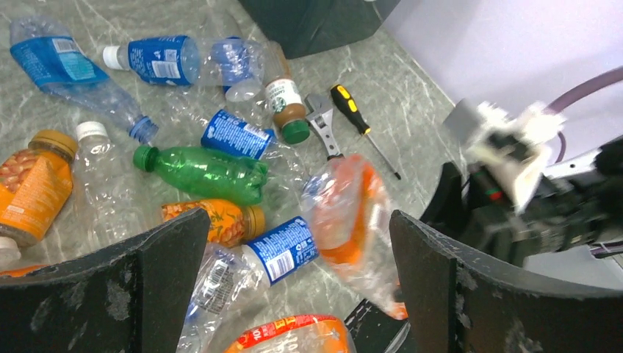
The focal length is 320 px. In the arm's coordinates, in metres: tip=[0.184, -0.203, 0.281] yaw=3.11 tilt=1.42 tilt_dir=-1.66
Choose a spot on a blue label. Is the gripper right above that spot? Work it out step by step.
Blue label: at (284, 248)
Going straight down, the gripper lands at: (227, 287)
Error right in the image ~ 0.060 m
Error up in the image ~ 0.052 m
Image right, in the arm's axes = (cos(yaw), sin(yaw)) = (cos(3.11), sin(3.11)) = (-1.000, 0.032)
Image up, in the arm's axes = (-sin(yaw), cos(yaw)) = (-0.032, -1.000)
Move = error right * image right + error up * image up = 0.060 * (-1.000, 0.032) + 0.052 * (-0.032, -1.000) = (-0.062, -0.050) m
Goal = tip + move = (0.184, -0.203) + (-0.062, -0.050) = (0.122, -0.253) m
Length of the move = sqrt((-0.062)**2 + (-0.050)**2) = 0.080 m
Lined up (within 0.02 m)? 0.080 >= 0.02, so no
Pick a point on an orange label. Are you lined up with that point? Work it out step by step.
Orange label: at (35, 172)
Going straight down, the gripper lands at: (227, 287)
Error right in the image ~ -0.194 m
Error up in the image ~ 0.092 m
Image right, in the arm's axes = (cos(yaw), sin(yaw)) = (cos(3.11), sin(3.11)) = (-1.000, 0.032)
Image up, in the arm's axes = (-sin(yaw), cos(yaw)) = (-0.032, -1.000)
Move = error right * image right + error up * image up = -0.194 * (-1.000, 0.032) + 0.092 * (-0.032, -1.000) = (0.191, -0.098) m
Goal = tip + move = (0.184, -0.203) + (0.191, -0.098) = (0.375, -0.301) m
Length of the move = sqrt(0.191**2 + (-0.098)**2) = 0.215 m
Lined up (within 0.02 m)? 0.215 >= 0.02, so no
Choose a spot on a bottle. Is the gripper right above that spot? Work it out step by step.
Bottle: at (211, 174)
Going straight down, the gripper lands at: (227, 287)
Error right in the image ~ -0.034 m
Error up in the image ~ 0.128 m
Image right, in the arm's axes = (cos(yaw), sin(yaw)) = (cos(3.11), sin(3.11)) = (-1.000, 0.032)
Image up, in the arm's axes = (-sin(yaw), cos(yaw)) = (-0.032, -1.000)
Move = error right * image right + error up * image up = -0.034 * (-1.000, 0.032) + 0.128 * (-0.032, -1.000) = (0.030, -0.129) m
Goal = tip + move = (0.184, -0.203) + (0.030, -0.129) = (0.214, -0.332) m
Length of the move = sqrt(0.030**2 + (-0.129)**2) = 0.132 m
Lined up (within 0.02 m)? 0.132 >= 0.02, so no
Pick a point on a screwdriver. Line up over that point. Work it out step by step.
Screwdriver: at (344, 103)
Going straight down, the gripper lands at: (227, 287)
Error right in the image ~ 0.162 m
Error up in the image ~ 0.330 m
Image right, in the arm's axes = (cos(yaw), sin(yaw)) = (cos(3.11), sin(3.11)) = (-1.000, 0.032)
Image up, in the arm's axes = (-sin(yaw), cos(yaw)) = (-0.032, -1.000)
Move = error right * image right + error up * image up = 0.162 * (-1.000, 0.032) + 0.330 * (-0.032, -1.000) = (-0.173, -0.325) m
Goal = tip + move = (0.184, -0.203) + (-0.173, -0.325) = (0.011, -0.528) m
Length of the move = sqrt((-0.173)**2 + (-0.325)**2) = 0.368 m
Lined up already (within 0.02 m)? 0.368 >= 0.02, so no
